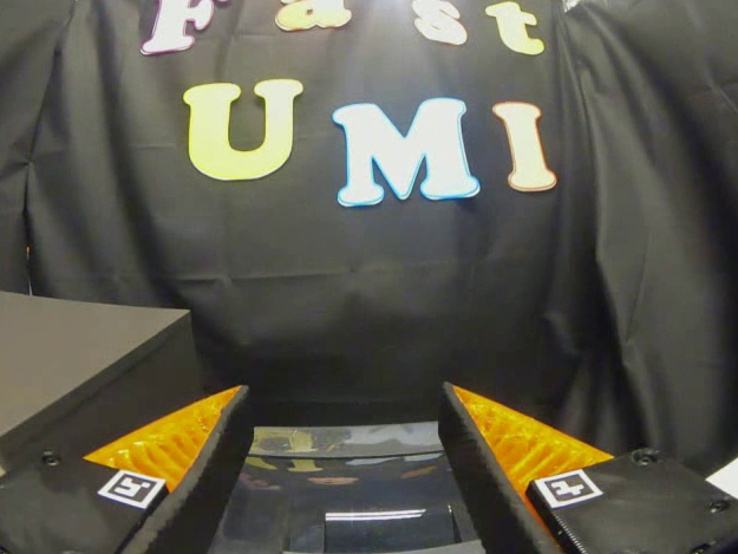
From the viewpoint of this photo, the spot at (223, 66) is 86.7 centimeters away.
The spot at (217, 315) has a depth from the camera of 92.2 centimeters.
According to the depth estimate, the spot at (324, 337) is 94.6 centimeters from the camera.
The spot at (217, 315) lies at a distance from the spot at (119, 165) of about 52.8 centimeters.
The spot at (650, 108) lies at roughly 74.7 centimeters from the camera.
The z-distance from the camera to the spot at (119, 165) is 82.5 centimeters.
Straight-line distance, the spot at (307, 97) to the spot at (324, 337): 71.2 centimeters.
